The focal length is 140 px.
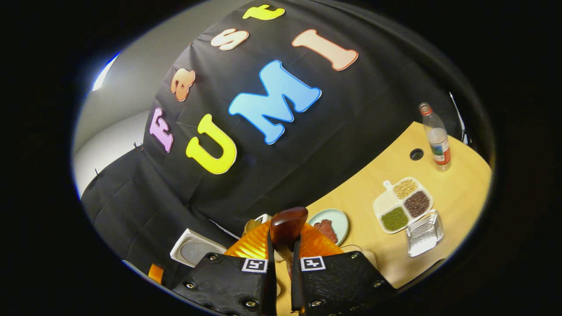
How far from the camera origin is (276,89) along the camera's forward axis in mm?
541

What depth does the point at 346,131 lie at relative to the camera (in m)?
0.566

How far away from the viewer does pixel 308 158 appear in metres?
0.644

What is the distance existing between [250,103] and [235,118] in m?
0.110

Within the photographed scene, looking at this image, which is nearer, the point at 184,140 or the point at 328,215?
the point at 328,215

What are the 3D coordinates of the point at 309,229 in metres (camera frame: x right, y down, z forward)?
(0.023, 0.067, 0.108)

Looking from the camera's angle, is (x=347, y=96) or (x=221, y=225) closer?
(x=347, y=96)

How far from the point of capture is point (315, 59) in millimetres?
453

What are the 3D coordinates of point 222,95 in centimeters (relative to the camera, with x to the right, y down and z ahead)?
(-29.5, -36.3, 57.6)

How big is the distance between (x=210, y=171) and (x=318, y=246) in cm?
79.9

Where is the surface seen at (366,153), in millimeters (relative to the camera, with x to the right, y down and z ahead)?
(396, -40, 587)

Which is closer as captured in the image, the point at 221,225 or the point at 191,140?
the point at 191,140

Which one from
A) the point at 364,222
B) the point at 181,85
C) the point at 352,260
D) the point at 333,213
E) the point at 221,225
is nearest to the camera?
the point at 352,260

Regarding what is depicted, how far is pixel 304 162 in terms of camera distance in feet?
2.150

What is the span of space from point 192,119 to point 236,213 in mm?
714

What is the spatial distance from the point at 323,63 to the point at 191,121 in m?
0.754

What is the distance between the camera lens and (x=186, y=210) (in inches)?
29.51

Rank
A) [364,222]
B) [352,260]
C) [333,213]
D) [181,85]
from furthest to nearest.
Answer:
1. [181,85]
2. [333,213]
3. [364,222]
4. [352,260]

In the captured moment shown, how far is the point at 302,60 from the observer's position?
18.30 inches

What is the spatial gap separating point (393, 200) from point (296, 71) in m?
0.652

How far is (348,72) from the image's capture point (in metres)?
0.448

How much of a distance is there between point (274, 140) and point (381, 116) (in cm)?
51.9

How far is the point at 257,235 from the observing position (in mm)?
99
